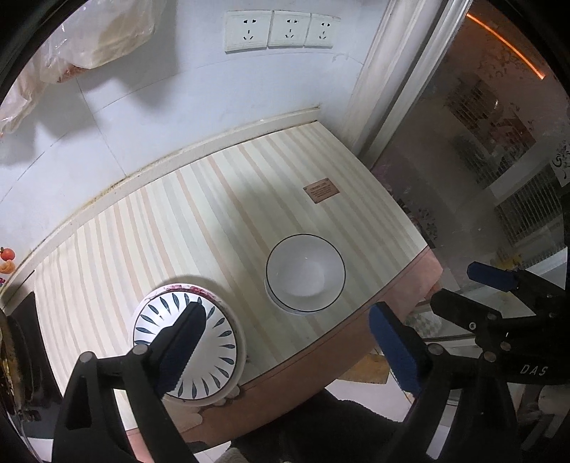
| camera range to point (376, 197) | 52.9 centimeters |
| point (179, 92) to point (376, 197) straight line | 52.8 centimeters |
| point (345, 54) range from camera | 42.3 centimeters |
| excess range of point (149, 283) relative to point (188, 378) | 8.1 centimeters |
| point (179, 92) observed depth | 33.5 centimeters |
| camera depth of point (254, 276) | 41.8 centimeters |
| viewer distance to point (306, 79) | 47.2 centimeters |
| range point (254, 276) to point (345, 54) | 61.7 centimeters |
